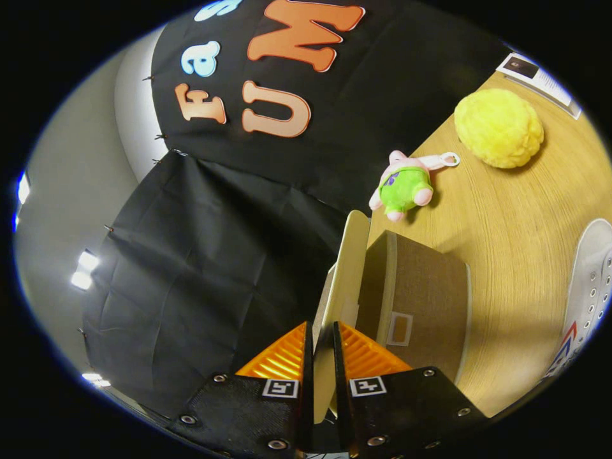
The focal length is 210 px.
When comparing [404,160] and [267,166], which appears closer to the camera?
[404,160]

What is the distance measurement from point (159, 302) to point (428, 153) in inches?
49.02

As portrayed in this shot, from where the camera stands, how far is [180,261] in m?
0.87

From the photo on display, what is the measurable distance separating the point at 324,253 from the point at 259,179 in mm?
596

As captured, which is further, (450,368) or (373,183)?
(373,183)

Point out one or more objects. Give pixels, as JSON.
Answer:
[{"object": "table", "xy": [512, 223]}]

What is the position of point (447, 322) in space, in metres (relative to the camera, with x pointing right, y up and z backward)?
(0.176, -0.134, -0.194)

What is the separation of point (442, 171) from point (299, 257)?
744mm

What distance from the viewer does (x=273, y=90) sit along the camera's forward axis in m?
0.62

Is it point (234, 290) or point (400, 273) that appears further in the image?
point (234, 290)

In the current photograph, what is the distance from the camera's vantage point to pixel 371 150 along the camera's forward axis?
761 mm

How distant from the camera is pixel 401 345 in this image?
16.5 cm

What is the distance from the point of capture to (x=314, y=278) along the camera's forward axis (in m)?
0.94

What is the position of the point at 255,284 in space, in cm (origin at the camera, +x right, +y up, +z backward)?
(-22.5, -27.5, -87.0)

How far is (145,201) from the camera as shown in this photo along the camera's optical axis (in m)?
1.00

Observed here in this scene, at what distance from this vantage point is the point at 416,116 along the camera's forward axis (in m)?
0.52

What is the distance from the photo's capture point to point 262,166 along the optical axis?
3.615 ft

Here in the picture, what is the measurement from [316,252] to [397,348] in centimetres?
85.0
